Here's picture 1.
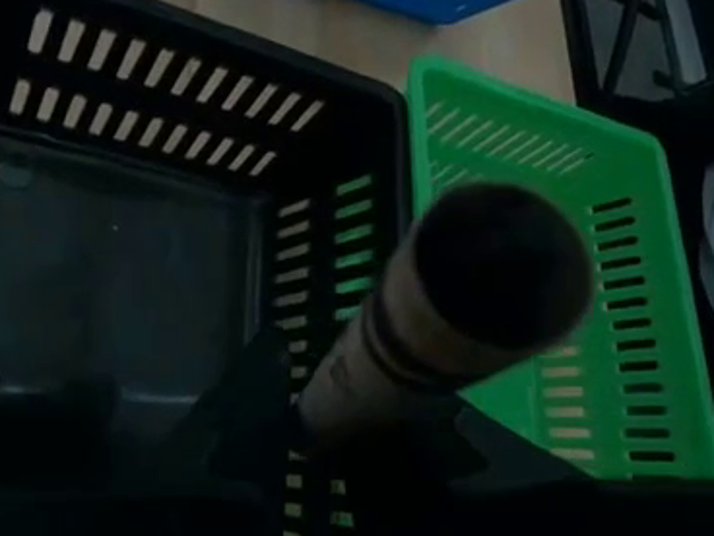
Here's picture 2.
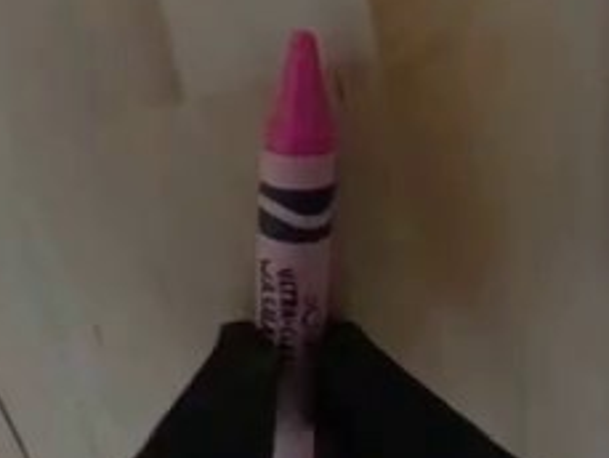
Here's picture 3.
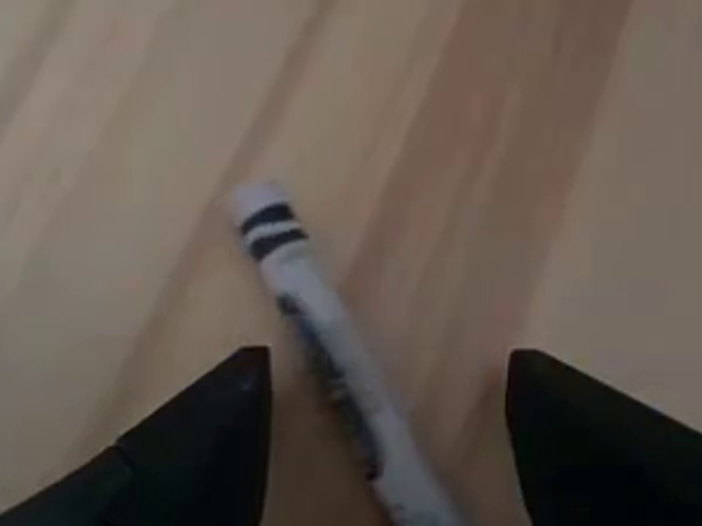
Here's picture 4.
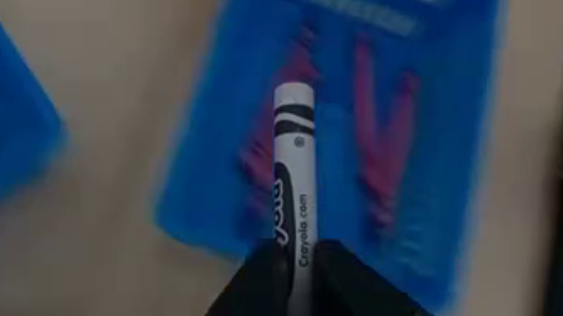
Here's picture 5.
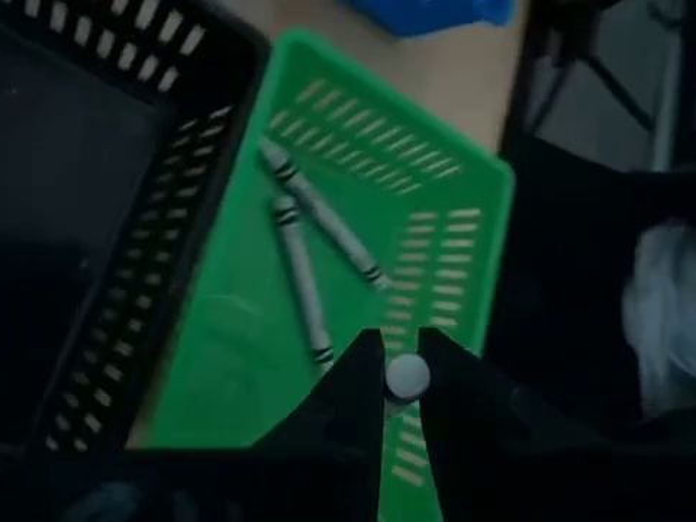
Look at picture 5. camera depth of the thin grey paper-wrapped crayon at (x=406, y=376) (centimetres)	8.6
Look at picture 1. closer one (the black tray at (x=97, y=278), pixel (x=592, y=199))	black tray at (x=97, y=278)
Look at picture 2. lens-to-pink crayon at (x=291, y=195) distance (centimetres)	9.3
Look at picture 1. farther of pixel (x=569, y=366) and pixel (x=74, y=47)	pixel (x=569, y=366)
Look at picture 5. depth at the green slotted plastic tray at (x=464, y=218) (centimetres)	20.5
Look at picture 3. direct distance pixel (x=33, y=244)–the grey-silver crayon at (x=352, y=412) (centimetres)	5.4
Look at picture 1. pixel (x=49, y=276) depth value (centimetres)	15.4
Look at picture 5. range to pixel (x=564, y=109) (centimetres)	29.9
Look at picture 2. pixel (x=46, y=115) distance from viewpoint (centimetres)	9.6
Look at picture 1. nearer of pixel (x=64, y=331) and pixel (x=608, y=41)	pixel (x=64, y=331)
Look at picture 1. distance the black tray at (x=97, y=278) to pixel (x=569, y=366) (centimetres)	16.6
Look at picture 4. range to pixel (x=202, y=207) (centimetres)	24.3
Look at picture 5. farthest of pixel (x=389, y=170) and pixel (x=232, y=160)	pixel (x=389, y=170)
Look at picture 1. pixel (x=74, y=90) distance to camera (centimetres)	14.5
